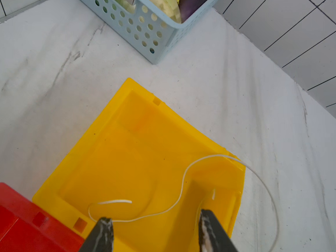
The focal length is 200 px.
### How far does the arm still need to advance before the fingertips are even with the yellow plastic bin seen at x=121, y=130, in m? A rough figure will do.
0.14 meters

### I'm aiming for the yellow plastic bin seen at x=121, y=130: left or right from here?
Left

